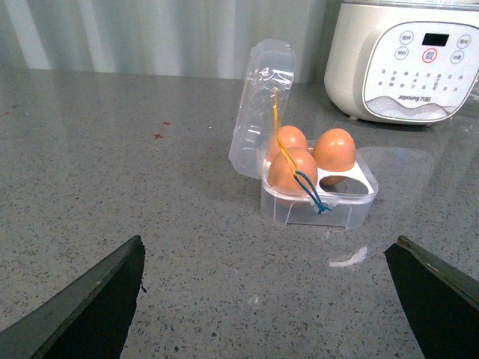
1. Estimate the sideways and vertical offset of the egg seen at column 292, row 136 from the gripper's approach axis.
Right: 4.1 centimeters / down: 3.3 centimeters.
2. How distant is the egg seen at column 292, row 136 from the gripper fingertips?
About 19.6 centimeters.
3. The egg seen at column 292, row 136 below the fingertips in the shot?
No.
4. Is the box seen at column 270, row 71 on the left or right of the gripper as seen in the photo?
Right.
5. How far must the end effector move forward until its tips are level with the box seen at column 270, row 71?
About 13.1 centimeters.
